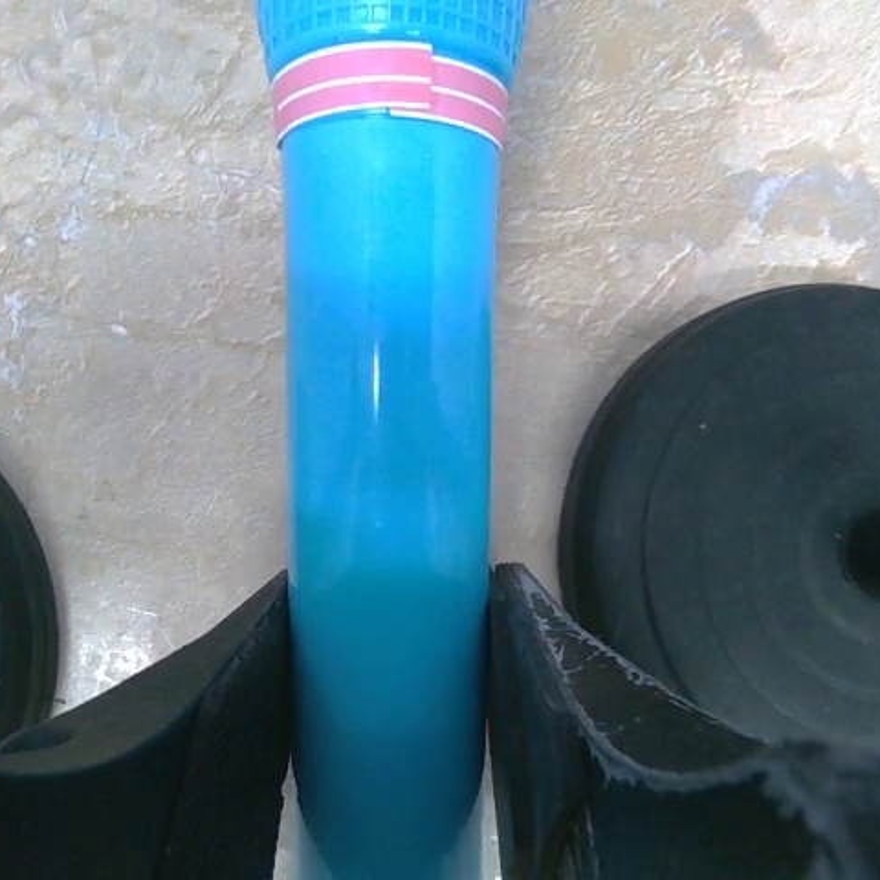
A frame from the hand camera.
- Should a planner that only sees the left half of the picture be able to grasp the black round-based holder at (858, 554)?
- No
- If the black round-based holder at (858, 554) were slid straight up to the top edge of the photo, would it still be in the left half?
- No
